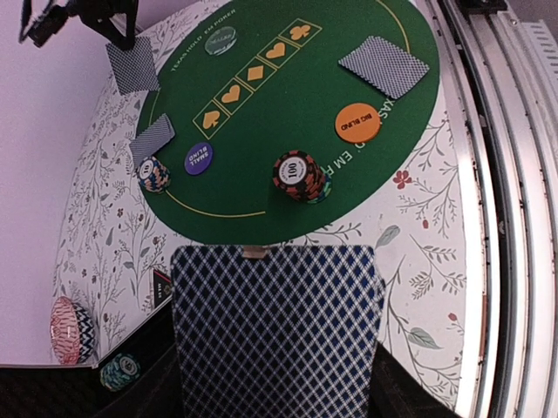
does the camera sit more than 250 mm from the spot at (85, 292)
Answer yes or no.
Yes.
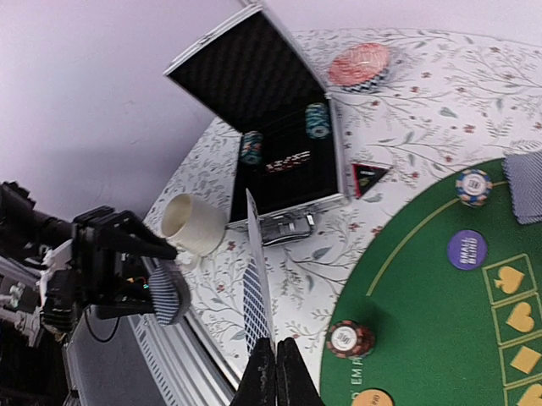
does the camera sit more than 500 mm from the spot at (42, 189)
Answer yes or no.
Yes.
